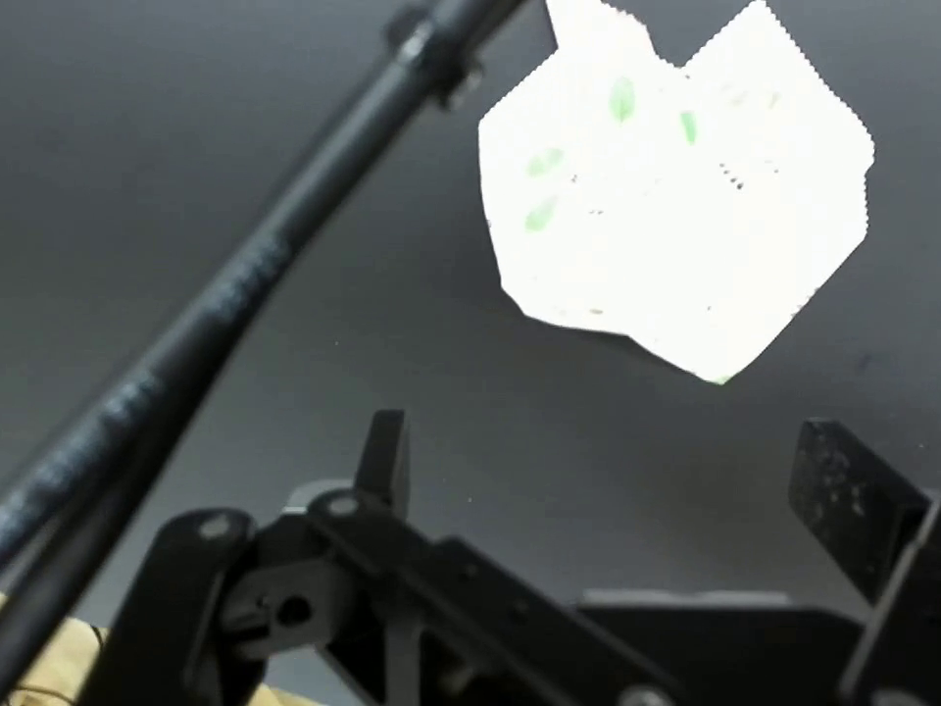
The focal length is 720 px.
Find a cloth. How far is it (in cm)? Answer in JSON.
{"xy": [672, 216], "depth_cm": 32.2}
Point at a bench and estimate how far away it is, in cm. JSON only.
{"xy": [84, 186], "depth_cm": 36.2}
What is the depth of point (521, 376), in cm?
36.8
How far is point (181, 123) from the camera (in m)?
0.342
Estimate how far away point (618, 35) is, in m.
0.298
